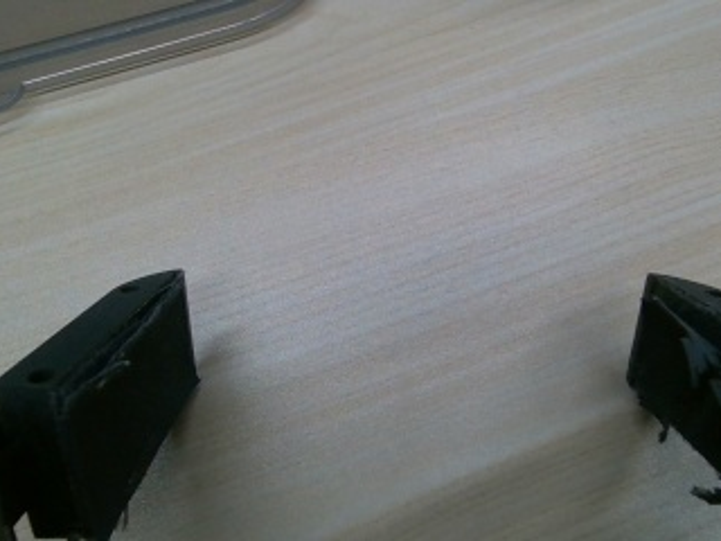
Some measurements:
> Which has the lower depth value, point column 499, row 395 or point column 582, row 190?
Point column 499, row 395.
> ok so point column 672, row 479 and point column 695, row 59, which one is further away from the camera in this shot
Point column 695, row 59.
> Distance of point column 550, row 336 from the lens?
10.0 centimetres.
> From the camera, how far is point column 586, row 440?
9.1 centimetres.
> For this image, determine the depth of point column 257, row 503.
8.7 centimetres.
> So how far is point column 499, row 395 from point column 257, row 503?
4.9 centimetres.
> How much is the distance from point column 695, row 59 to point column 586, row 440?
11.7 centimetres.
